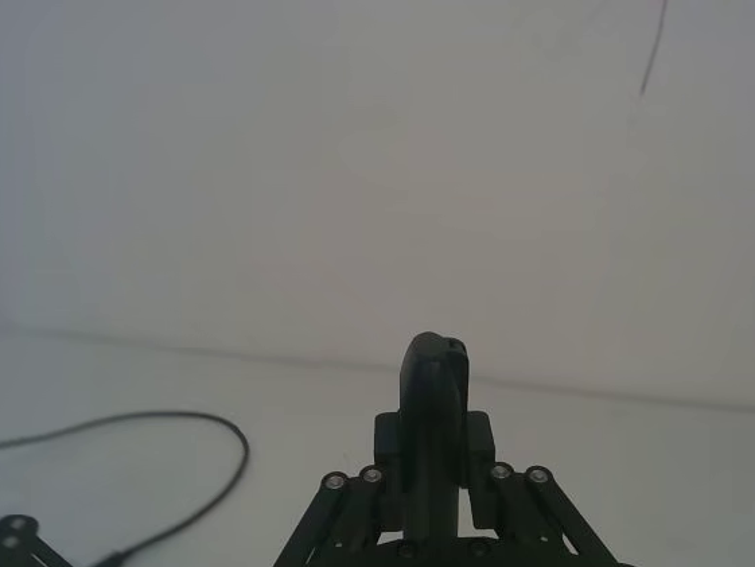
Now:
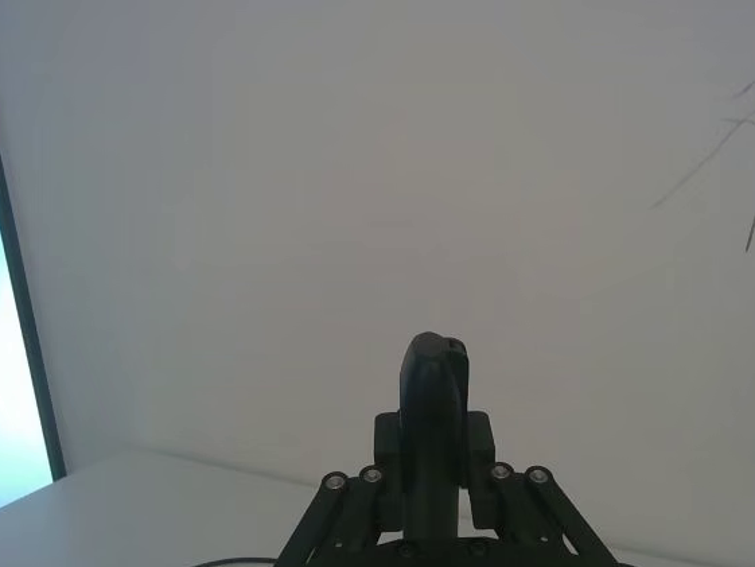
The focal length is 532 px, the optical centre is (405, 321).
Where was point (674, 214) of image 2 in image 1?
[579, 35]
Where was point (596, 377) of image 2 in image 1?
[495, 205]
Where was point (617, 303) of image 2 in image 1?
[518, 128]
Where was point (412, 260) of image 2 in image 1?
[315, 77]
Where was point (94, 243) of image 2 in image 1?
out of view
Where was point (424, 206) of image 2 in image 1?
[329, 14]
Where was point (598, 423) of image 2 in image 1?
[493, 252]
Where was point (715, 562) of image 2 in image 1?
[584, 376]
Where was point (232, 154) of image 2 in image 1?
out of view
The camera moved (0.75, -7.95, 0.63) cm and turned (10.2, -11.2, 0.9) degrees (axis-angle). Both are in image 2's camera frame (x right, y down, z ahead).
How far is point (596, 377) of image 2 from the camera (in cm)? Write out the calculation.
Match in image 1: (495, 205)
Lens distortion: small
Corrected for the turn = (495, 205) rotated by (-10.2, 11.2, -0.9) degrees = (603, 296)
Parallax in y = 296 - 377 = -81 px
Pixels from centre = 296 - 321 = -25 px
Depth = (focal length * move down - pixels from centre * move ahead) / parallax = (532 * (-7.95) - (-25) * 0.63) / (-81) = (-4229.4 - (-15.75)) / (-81) = -4213.65 / (-81) = 52.0 cm
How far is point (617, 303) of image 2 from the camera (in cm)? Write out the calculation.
Match in image 1: (518, 128)
Lens distortion: small
Corrected for the turn = (518, 128) rotated by (-10.2, 11.2, -0.9) degrees = (622, 219)
Parallax in y = 219 - 303 = -84 px
Pixels from centre = 219 - 321 = -102 px
Depth = (focal length * move down - pixels from centre * move ahead) / parallax = (532 * (-7.95) - (-102) * 0.63) / (-84) = (-4229.4 - (-64.26)) / (-84) = -4165.14 / (-84) = 49.6 cm
